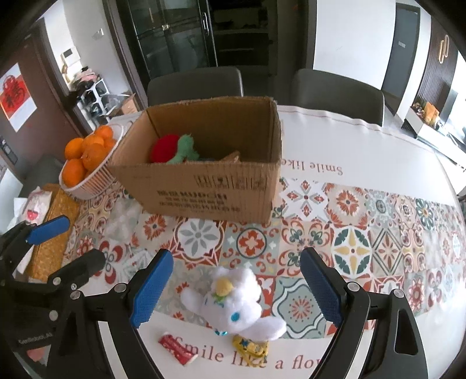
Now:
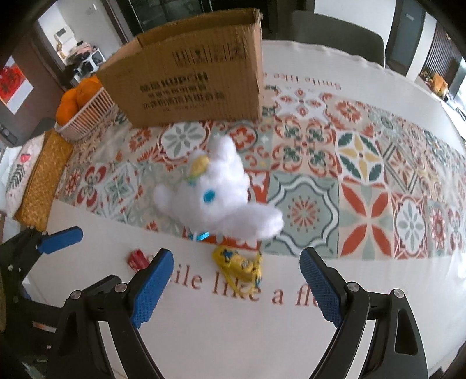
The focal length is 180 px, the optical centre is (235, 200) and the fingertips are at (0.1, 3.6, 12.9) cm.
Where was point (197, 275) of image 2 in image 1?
[219, 353]
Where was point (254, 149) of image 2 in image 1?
[263, 256]
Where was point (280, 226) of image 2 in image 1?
[284, 330]
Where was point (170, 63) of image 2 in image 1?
[191, 183]
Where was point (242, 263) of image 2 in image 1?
[255, 349]
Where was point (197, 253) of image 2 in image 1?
[219, 339]
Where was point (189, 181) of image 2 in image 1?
[217, 300]
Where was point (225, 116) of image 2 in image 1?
[238, 220]
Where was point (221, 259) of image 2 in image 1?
[240, 346]
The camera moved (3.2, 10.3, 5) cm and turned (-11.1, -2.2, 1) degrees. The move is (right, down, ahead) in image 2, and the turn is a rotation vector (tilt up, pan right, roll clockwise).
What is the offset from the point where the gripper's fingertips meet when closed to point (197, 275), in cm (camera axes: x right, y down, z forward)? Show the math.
Same point in image 1: (219, 353)
Lens distortion: large, but it has little effect on this depth
Without the rotation = (219, 353) rotated by (11.1, 2.2, -1) degrees = (230, 301)
Disparity in x = 230 − 197 = 33 px
Pixels from centre = 230 − 235 = -5 px
Depth = (focal length × move right − pixels from centre × move ahead) ÷ disparity = (180 × 3.2 − (-5) × 5) ÷ 33 = (576 − (-25)) ÷ 33 = 601 ÷ 33 = 18.2 cm
Right of the camera ≈ -4.2 cm
Down from the camera ≈ 8.2 cm
From the fingertips = (right, down, depth) − fingertips = (-4.2, 8.2, 18.2) − (0.1, 3.6, 12.9) = (-4.3, 4.6, 5.3) cm
Between the fingers? no
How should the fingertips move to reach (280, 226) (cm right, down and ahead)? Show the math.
Same point in image 1: (284, 330)
Lens distortion: too large to triangulate
Estimated depth ≈ 14.8 cm
Right of the camera = (x − centre x) × depth ÷ focal length = (280 − 235) × 14.8 ÷ 180 = 3.7 cm
Down from the camera = (y − centre y) × depth ÷ focal length = (226 − 200) × 14.8 ÷ 180 = 2.1 cm
From the fingertips = (right, down, depth) − fingertips = (3.7, 2.1, 14.8) − (0.1, 3.6, 12.9) = (3.6, -1.5, 1.9) cm
Between the fingers? no
